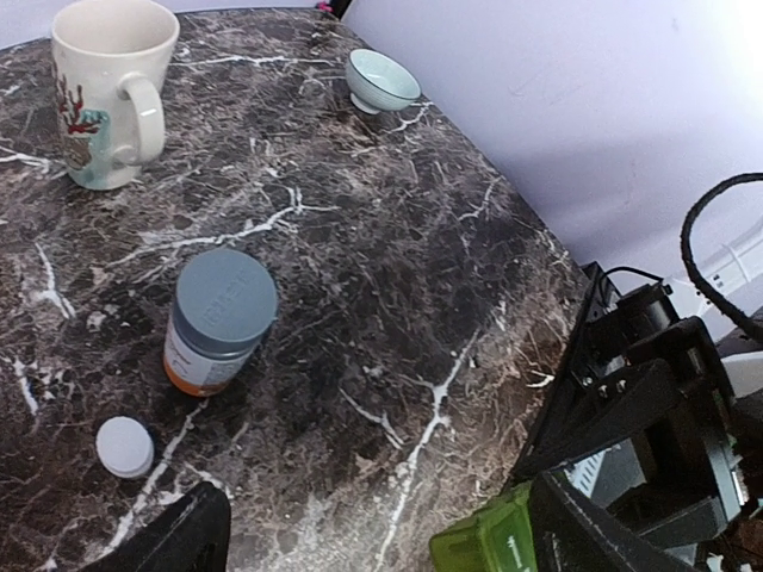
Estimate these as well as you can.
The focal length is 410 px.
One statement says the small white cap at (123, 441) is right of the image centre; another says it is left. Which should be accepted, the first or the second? the second
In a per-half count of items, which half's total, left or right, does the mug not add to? right
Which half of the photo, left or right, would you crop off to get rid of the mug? left
